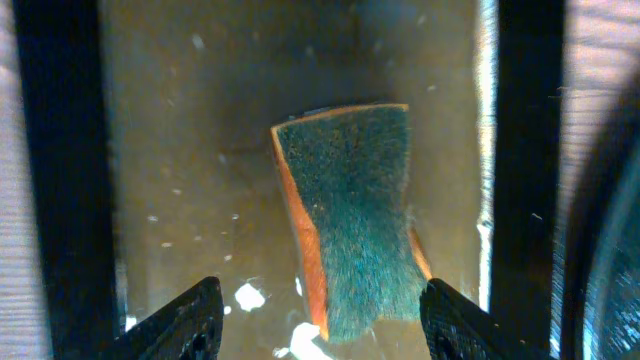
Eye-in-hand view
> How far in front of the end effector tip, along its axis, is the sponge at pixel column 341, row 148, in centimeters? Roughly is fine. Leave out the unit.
4
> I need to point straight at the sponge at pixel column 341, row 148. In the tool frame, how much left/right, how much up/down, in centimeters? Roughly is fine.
right: 1 / up: 3
